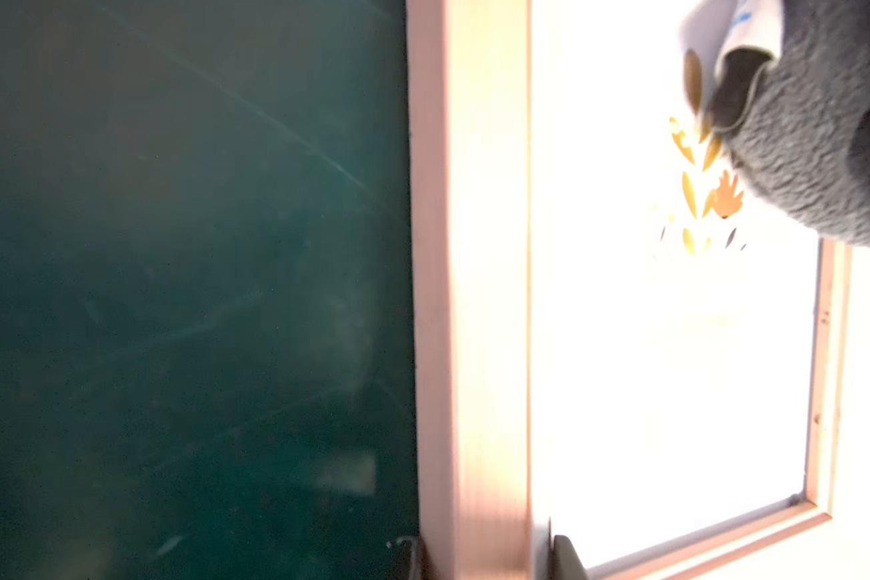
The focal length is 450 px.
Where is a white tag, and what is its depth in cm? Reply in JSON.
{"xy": [752, 11], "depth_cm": 10.4}
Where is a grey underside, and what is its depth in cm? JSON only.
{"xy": [836, 132], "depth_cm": 9.9}
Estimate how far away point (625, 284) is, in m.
0.108
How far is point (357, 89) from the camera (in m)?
0.082
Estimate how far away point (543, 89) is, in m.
0.080
